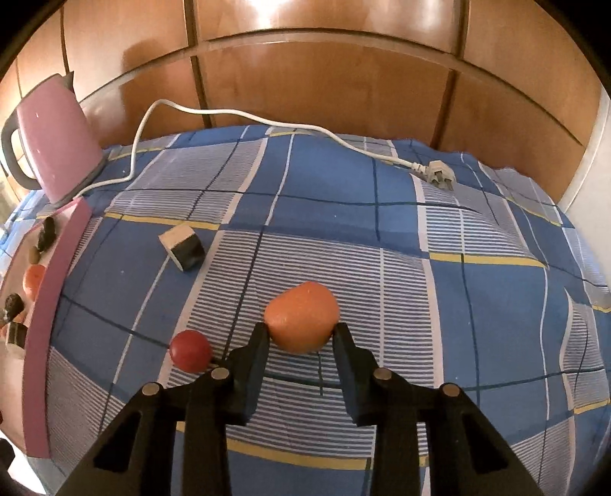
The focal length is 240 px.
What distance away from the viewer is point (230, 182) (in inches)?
9.12

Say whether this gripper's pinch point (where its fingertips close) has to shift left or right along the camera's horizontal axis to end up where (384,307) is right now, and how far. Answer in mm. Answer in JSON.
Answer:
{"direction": "right", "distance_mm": 56}

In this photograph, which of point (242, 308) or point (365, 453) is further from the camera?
point (242, 308)

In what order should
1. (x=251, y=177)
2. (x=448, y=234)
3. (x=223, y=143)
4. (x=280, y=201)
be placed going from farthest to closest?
(x=223, y=143), (x=251, y=177), (x=280, y=201), (x=448, y=234)

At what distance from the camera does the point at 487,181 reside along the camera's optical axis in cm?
25.2

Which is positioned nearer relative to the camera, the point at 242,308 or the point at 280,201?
the point at 242,308

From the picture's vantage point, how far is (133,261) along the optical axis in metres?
0.17

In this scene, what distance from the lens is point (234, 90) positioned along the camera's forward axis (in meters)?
0.28

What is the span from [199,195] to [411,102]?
320 millimetres

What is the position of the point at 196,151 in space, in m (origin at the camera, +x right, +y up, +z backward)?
(-0.148, 0.163, -0.279)

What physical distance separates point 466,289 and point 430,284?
3.6 cm

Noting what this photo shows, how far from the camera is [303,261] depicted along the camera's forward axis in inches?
6.82

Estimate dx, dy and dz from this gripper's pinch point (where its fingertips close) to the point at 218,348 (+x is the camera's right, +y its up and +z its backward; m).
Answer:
(-0.053, -0.015, -0.005)

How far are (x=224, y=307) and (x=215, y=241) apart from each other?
6.3cm

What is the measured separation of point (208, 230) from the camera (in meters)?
0.19

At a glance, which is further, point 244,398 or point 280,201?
point 280,201

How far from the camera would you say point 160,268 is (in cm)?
17.0

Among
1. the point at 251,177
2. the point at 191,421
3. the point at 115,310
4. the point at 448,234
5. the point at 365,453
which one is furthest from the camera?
the point at 251,177

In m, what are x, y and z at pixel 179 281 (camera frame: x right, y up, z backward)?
(-0.093, -0.011, -0.164)

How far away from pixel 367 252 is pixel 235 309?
106mm

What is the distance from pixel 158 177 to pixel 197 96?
17.8 cm

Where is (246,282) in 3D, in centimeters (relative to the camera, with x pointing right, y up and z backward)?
(-3.8, -1.2, -16.3)

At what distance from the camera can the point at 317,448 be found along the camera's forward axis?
0.325 feet

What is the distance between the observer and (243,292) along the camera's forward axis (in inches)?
6.25

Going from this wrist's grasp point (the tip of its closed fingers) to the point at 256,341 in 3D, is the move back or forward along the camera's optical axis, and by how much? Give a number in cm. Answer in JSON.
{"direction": "back", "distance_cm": 3.1}

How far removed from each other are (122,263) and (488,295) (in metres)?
0.32

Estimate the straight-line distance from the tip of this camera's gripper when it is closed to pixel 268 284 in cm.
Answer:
4.7
